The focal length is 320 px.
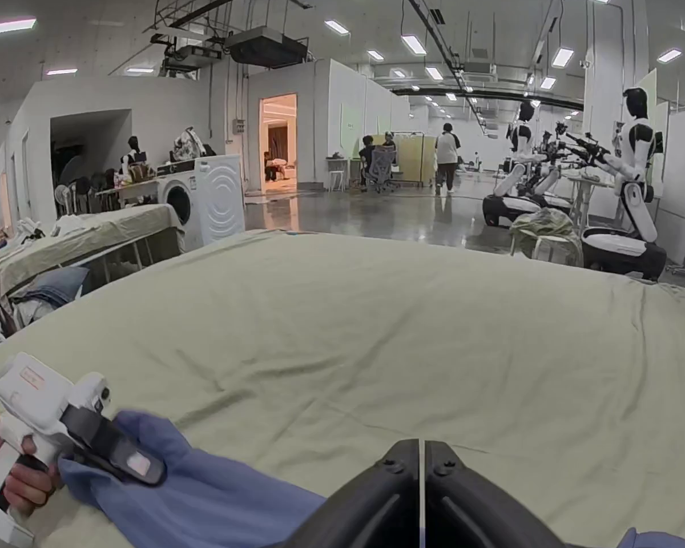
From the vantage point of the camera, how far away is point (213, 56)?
6102 millimetres

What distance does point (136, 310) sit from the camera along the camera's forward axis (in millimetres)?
669

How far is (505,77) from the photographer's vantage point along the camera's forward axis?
671.6 cm

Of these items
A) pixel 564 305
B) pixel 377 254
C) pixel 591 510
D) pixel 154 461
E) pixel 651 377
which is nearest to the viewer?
pixel 591 510

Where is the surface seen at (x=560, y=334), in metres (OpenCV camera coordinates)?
(0.374, 0.101, 0.467)

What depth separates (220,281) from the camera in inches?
31.57

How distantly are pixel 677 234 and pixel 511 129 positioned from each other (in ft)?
7.32

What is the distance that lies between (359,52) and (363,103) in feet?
4.91

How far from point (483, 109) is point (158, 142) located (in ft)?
24.22

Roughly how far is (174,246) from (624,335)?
7.302ft

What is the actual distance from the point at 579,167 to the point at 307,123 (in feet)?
18.57

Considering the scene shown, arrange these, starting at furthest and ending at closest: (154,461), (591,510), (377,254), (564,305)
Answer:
1. (377,254)
2. (564,305)
3. (154,461)
4. (591,510)

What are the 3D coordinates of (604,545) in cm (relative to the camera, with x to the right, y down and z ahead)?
(20.3, 22.7, 13.9)

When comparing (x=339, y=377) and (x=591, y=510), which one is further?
(x=339, y=377)

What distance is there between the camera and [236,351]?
1.595 ft

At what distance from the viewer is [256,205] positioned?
5865 mm

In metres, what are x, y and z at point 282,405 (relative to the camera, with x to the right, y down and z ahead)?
(-0.077, 0.154, 0.368)

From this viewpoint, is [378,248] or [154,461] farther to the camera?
[378,248]

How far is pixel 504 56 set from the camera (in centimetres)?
649.2

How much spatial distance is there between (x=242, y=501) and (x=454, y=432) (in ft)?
0.74

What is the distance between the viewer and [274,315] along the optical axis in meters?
0.60

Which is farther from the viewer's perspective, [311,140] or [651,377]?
[311,140]

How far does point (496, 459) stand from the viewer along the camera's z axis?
0.850 feet
